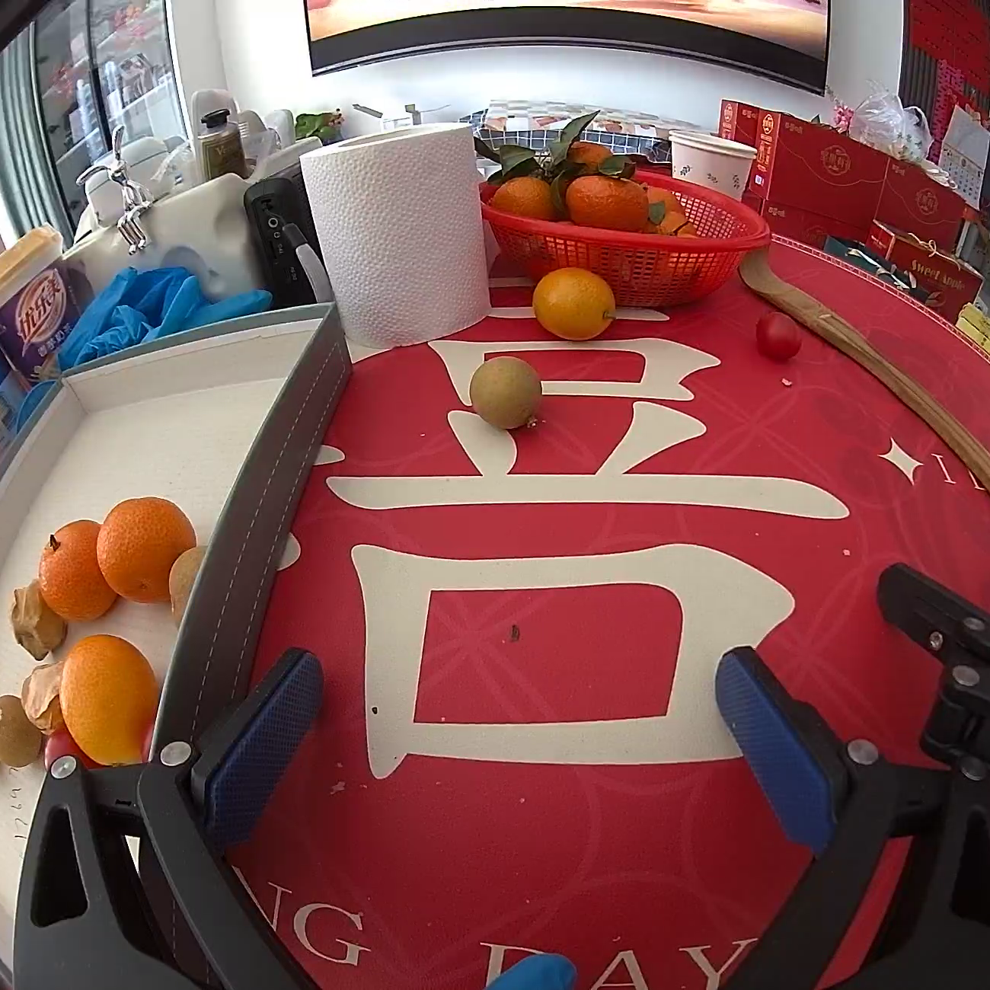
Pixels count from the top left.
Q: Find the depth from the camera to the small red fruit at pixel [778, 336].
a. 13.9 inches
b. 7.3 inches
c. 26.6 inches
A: b. 7.3 inches
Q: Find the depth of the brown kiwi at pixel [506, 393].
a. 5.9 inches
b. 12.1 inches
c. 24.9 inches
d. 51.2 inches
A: a. 5.9 inches
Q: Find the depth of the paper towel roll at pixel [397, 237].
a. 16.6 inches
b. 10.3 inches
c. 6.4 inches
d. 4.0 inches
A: c. 6.4 inches
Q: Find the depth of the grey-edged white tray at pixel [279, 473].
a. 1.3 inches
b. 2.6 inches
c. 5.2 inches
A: c. 5.2 inches
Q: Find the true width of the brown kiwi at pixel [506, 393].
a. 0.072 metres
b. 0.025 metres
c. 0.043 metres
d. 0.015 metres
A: b. 0.025 metres
